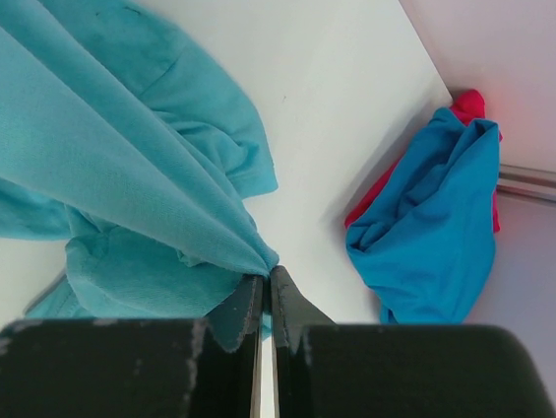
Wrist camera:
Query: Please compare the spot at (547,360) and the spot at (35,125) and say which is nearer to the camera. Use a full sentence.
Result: Comparing the spot at (547,360) and the spot at (35,125), the smaller distance from the camera belongs to the spot at (35,125).
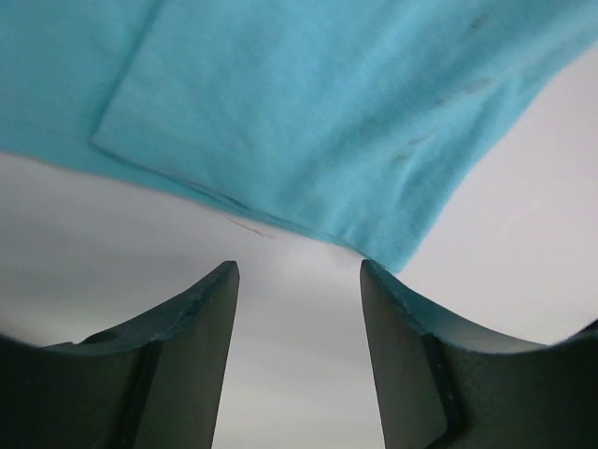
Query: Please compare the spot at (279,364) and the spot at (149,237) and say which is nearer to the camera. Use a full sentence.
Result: Comparing the spot at (279,364) and the spot at (149,237), the smaller distance from the camera belongs to the spot at (149,237).
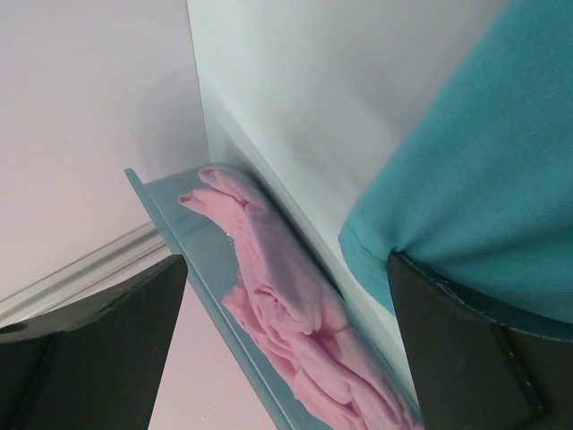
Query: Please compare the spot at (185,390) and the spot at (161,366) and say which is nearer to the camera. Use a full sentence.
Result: Comparing the spot at (185,390) and the spot at (161,366), the smaller distance from the camera belongs to the spot at (161,366).
